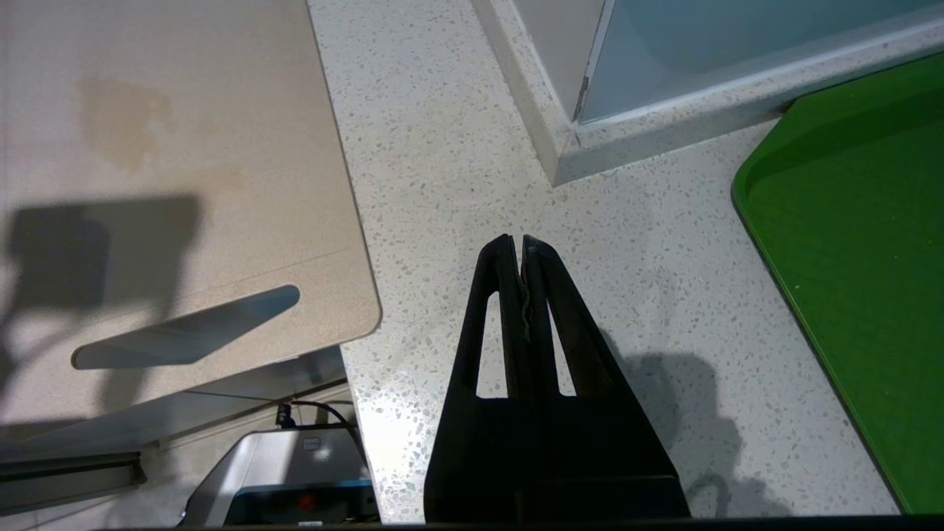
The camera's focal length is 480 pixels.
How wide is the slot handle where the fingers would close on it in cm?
around 3.2 cm
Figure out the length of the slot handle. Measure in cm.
around 13.9 cm
